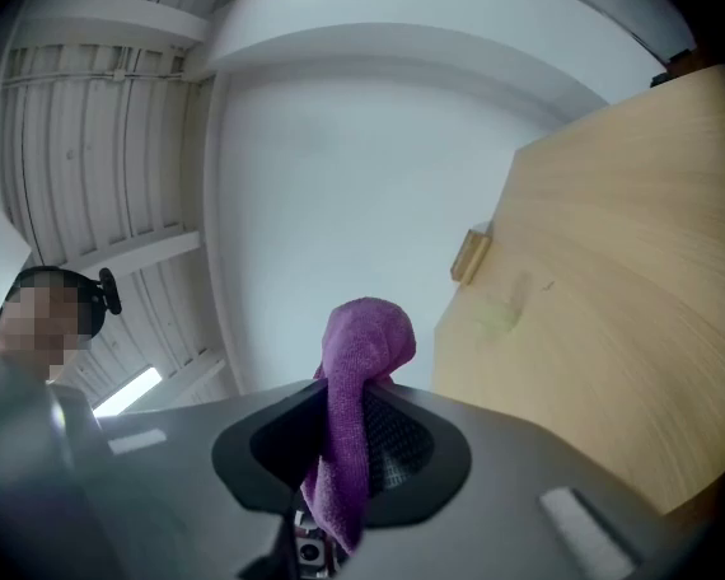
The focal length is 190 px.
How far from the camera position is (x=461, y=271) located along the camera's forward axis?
808 millimetres

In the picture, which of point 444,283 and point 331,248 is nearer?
point 444,283

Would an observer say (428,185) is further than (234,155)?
No

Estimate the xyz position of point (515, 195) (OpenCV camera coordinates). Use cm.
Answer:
(57.9, -34.9, 57.5)

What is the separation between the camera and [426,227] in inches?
34.74

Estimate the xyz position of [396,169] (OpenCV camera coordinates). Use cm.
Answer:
(16.3, -55.8, 80.6)

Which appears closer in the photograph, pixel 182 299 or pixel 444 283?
pixel 444 283

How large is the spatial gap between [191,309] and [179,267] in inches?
20.36

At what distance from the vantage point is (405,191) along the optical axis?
0.839 metres

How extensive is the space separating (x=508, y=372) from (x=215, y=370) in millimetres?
2833

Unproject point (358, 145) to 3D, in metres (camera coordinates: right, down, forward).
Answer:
(-0.013, -0.696, 0.797)

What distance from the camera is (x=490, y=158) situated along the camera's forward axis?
663 mm

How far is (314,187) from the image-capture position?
3.102 ft

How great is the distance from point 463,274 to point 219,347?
2.572m

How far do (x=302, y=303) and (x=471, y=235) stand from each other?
111.5 cm

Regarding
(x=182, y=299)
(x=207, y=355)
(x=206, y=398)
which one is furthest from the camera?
(x=206, y=398)

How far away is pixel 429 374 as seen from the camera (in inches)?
49.77

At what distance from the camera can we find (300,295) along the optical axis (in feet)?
4.269

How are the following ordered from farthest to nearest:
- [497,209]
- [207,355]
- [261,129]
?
[207,355], [261,129], [497,209]

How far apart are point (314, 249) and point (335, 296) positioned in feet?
1.063

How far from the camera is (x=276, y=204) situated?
1.047 meters

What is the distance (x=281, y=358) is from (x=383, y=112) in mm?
2020

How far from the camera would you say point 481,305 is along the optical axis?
0.629 metres
